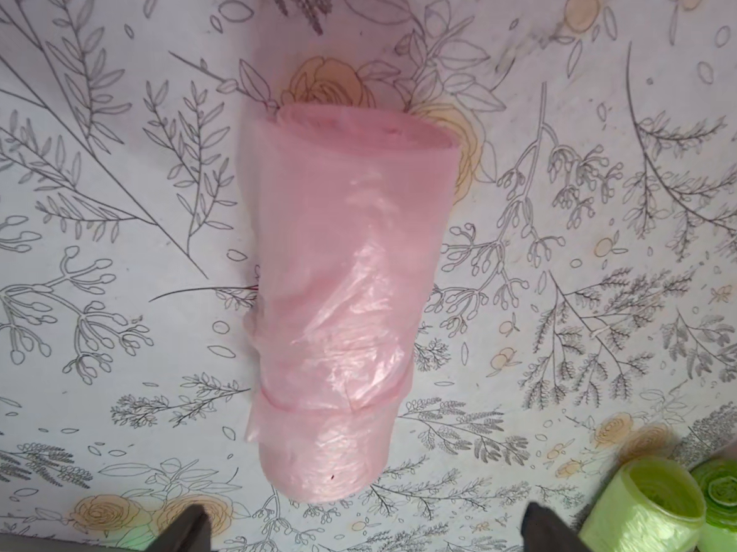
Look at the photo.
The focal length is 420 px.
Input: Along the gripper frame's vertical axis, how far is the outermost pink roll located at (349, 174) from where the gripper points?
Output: up 2.5in
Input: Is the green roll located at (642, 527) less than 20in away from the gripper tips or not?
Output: yes
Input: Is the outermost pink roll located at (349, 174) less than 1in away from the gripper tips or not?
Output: no
